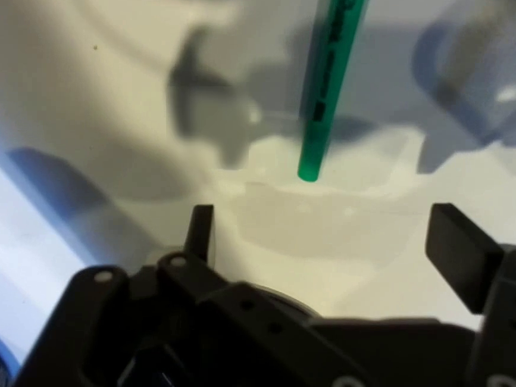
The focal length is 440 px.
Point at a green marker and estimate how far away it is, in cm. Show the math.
Location: (335, 64)
Edges: (315, 63), (345, 70)
Size in pixels = √((345 - 315)² + (70 - 63)²) = 31 px
Real size ≈ 1.1 cm
Depth = focal length · real size / size in pixels = 440 · 1.1 / 31 = 15.6 cm
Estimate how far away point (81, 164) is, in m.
0.199
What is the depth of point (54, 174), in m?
0.204
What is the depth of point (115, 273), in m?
0.112
